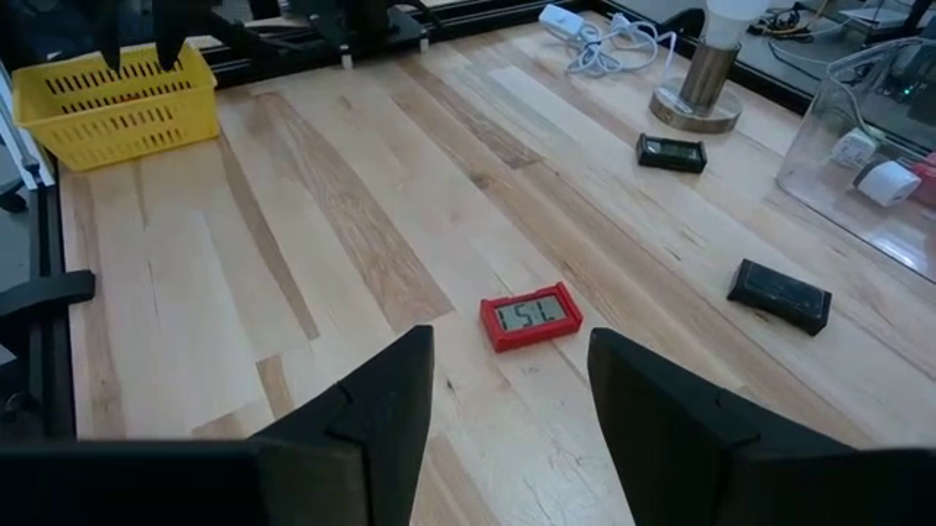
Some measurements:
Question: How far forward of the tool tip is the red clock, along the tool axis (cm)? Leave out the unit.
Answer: 19.0

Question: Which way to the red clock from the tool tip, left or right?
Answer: right

